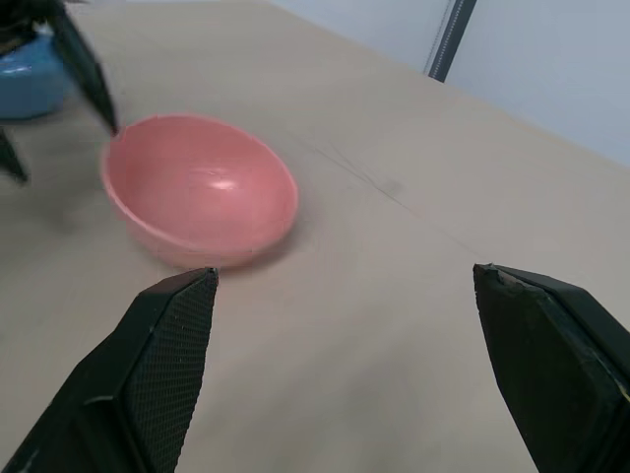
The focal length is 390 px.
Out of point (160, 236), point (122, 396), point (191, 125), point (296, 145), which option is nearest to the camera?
point (122, 396)

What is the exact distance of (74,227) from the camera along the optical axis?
0.275 meters

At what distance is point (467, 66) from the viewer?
84.9 centimetres

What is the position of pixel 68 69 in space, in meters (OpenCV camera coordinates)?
(-0.151, -0.104, 0.240)

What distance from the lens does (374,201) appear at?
0.374 metres

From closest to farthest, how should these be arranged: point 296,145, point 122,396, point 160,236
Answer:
point 122,396, point 160,236, point 296,145

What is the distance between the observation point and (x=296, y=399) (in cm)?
20.4

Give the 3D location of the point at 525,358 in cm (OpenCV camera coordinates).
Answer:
(4.2, 2.4, 7.4)

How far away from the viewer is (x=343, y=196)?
0.371 m

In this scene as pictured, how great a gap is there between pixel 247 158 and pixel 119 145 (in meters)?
0.103

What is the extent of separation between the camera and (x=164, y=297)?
0.075 metres

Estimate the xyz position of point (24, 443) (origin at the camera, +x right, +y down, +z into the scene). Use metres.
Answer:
(-0.039, 0.028, 0.052)

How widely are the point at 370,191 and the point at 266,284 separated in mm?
164

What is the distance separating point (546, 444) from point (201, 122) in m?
0.303

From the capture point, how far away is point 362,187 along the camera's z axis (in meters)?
0.388

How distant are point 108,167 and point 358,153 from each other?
0.271 m

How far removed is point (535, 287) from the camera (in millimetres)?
76

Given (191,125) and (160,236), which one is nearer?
(160,236)

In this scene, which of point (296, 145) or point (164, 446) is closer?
point (164, 446)

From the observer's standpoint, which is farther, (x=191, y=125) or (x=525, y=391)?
(x=191, y=125)

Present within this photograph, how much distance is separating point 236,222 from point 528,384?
0.852 ft

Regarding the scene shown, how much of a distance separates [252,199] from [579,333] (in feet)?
0.923

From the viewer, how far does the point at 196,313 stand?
8.5 centimetres
